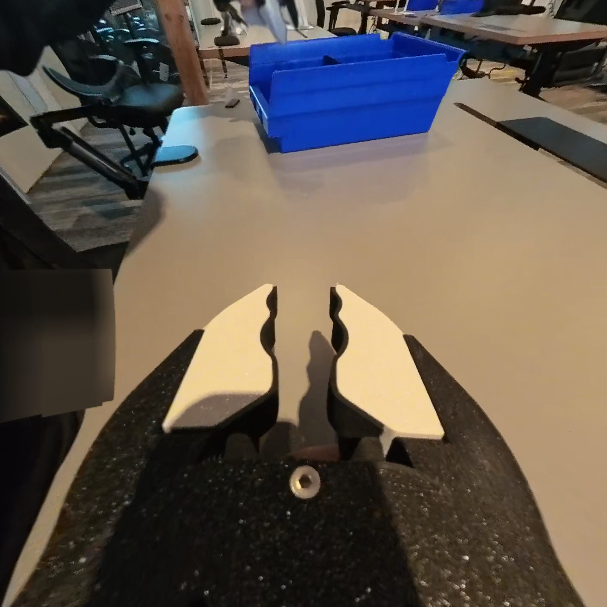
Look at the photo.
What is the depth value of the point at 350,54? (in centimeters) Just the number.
48.9
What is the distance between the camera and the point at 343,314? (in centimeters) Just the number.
10.1
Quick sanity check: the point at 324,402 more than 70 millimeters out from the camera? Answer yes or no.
yes
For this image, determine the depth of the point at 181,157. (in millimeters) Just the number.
398
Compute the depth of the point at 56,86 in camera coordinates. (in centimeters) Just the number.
233.7
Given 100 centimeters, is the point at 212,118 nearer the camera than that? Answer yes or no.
yes
